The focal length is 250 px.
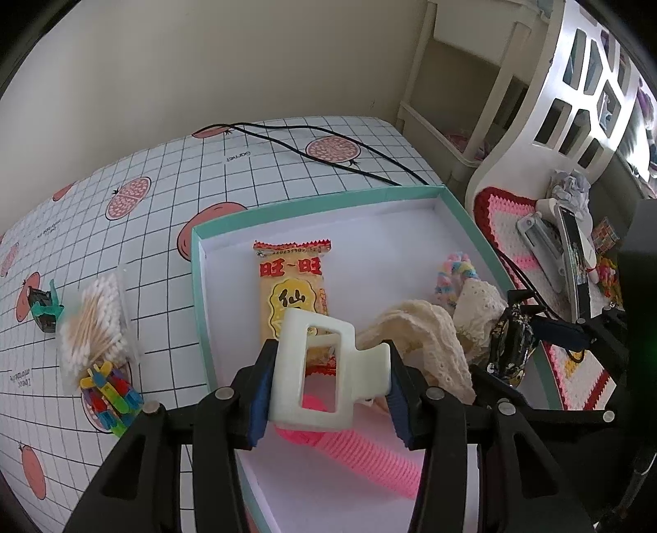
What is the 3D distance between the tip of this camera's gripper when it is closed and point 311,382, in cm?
2.7

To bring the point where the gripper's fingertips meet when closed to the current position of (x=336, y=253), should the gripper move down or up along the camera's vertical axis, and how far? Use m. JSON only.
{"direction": "up", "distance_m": 0.056}

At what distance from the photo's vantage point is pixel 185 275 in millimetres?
164

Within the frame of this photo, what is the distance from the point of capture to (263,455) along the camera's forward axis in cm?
11.5

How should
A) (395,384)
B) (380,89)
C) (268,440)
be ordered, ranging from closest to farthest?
(395,384) < (268,440) < (380,89)

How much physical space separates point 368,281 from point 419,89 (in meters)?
0.39

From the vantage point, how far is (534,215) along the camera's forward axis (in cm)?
22.5

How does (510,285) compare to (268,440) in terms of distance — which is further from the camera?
(510,285)

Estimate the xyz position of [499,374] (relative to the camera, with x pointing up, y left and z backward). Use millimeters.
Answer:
(-61, -114, -131)

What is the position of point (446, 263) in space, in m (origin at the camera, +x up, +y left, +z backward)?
(0.014, -0.086, -0.168)

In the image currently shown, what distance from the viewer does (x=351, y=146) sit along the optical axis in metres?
0.26

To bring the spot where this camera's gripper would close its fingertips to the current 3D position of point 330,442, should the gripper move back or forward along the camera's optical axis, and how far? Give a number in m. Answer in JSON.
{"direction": "back", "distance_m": 0.023}

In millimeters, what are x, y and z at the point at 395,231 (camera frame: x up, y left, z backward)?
(42, -56, -200)

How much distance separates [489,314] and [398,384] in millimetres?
93

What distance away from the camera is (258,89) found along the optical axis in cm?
27.5

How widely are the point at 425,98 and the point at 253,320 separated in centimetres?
45.6

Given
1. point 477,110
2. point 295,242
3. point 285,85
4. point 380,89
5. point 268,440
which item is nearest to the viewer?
point 268,440

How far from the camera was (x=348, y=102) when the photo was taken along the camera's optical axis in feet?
1.10

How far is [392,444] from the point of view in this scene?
124mm

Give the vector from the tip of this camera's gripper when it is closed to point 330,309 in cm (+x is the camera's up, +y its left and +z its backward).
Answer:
(1.7, -0.2, -3.1)

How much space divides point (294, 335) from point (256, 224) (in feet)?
0.33

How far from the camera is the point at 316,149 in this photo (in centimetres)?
25.0

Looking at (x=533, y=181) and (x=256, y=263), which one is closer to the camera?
(x=256, y=263)

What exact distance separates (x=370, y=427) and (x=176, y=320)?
0.14 meters

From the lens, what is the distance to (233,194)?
20.6 centimetres

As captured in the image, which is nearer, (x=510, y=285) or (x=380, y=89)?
(x=510, y=285)

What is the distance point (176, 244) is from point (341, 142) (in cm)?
20.9
